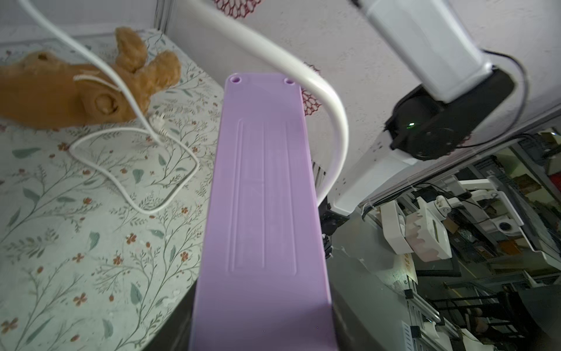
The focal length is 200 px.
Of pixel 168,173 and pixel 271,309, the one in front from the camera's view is pixel 271,309.
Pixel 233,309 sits 70mm from the camera.
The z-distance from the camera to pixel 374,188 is 394mm.
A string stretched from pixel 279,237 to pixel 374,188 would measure 377mm.
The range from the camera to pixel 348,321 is 65mm.
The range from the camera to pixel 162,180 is 412mm.
